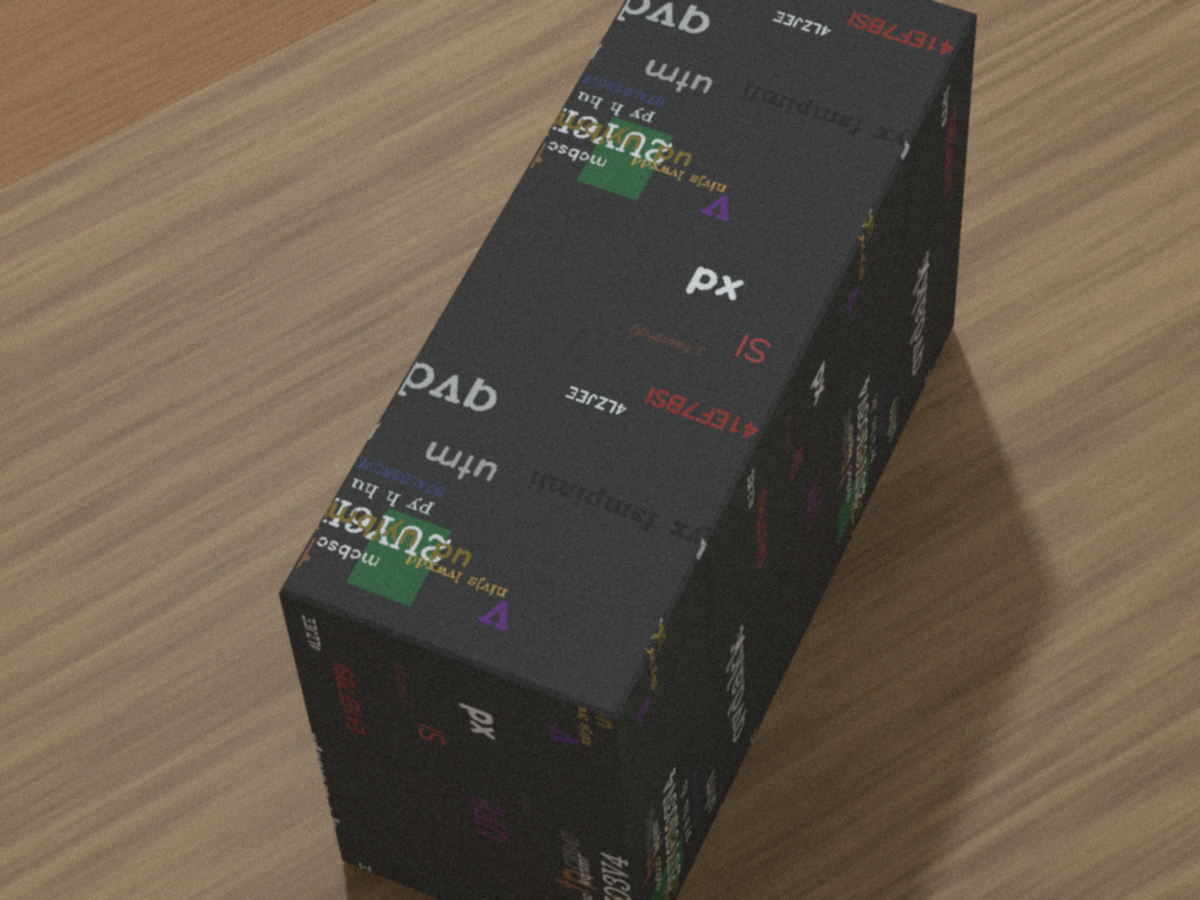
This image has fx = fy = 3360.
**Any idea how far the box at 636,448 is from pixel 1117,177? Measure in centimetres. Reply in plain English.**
I get 19.1 cm.

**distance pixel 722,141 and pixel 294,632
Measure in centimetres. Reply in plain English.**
Just about 11.7 cm.

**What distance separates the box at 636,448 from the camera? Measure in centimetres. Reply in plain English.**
I'd estimate 55.8 cm.

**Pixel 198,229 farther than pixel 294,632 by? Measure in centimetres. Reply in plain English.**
About 15.6 cm.

